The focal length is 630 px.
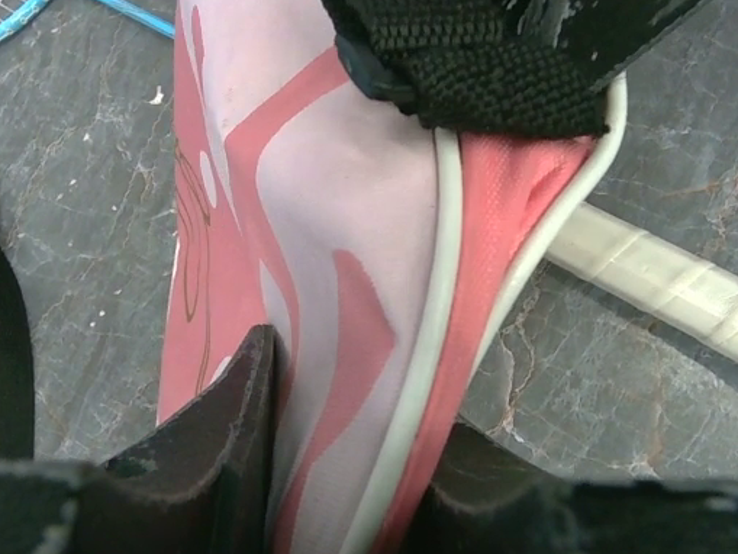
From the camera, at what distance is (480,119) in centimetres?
7.3

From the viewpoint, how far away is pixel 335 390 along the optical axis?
0.082 meters

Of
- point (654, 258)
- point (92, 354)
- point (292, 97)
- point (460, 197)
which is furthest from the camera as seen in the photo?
point (92, 354)

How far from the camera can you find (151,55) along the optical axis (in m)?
0.335

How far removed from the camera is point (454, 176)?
0.076 meters

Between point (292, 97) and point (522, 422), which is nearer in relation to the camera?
point (292, 97)

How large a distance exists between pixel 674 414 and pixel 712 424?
1.3 cm

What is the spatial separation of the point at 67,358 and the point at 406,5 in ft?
0.952

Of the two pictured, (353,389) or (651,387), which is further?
(651,387)

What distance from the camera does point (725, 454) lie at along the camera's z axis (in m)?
0.235

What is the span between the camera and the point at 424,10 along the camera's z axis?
2.85 inches

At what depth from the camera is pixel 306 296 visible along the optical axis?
95 millimetres

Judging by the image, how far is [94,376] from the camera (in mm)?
300

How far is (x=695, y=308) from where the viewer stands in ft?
0.737

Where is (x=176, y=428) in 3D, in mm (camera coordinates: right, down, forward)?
(-28, 22, 89)

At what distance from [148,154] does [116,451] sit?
15.0 centimetres

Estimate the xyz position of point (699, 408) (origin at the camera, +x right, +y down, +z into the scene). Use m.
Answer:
(0.123, 0.049, 0.240)

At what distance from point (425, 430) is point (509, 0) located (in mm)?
52

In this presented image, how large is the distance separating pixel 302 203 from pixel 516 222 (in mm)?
32

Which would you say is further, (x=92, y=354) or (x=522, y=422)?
(x=92, y=354)

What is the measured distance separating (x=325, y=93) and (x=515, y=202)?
1.40 inches

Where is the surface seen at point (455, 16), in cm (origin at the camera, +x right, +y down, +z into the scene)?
(1.0, -3.0, 7.3)

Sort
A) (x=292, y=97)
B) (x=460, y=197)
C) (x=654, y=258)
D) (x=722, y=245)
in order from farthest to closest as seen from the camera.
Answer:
(x=722, y=245)
(x=654, y=258)
(x=292, y=97)
(x=460, y=197)
